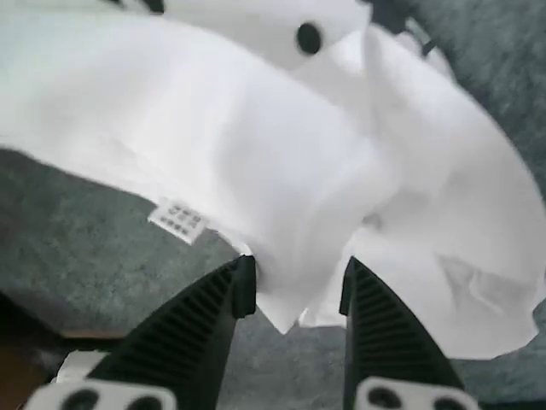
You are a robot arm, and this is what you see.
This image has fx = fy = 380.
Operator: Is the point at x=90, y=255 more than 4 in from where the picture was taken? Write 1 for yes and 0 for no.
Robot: 1
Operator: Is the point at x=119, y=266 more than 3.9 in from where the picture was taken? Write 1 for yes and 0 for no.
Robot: 1
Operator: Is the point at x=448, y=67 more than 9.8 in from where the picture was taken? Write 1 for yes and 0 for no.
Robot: 0
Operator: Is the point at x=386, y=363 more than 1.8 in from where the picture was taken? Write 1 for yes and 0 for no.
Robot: 1
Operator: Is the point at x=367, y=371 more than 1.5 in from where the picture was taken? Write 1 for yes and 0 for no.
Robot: 1
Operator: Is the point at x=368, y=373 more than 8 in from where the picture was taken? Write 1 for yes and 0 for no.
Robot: 0
